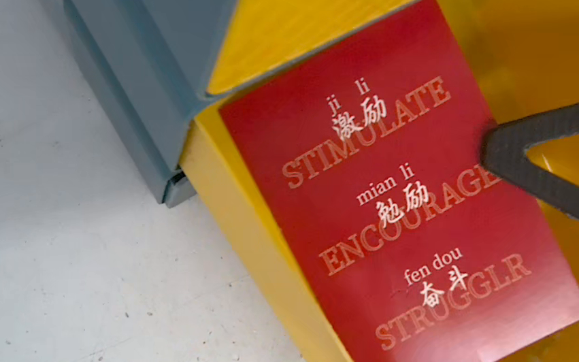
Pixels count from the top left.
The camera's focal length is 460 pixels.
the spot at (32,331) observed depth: 22.3cm
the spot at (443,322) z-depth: 18.3cm
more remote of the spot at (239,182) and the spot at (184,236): The spot at (184,236)
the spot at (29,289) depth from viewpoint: 22.6cm
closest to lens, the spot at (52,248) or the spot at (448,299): The spot at (448,299)
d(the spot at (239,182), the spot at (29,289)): 15.2cm
